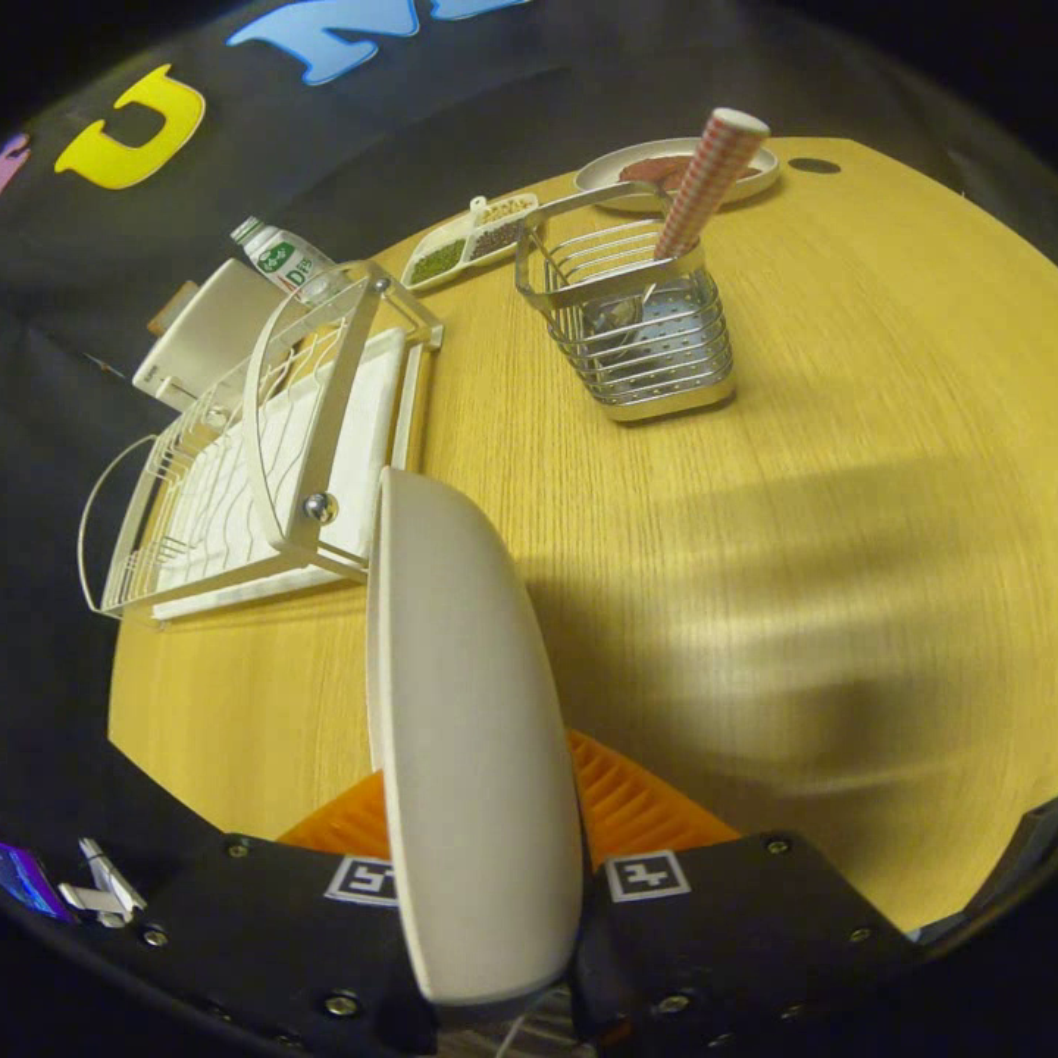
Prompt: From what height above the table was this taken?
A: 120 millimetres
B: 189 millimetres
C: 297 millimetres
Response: B

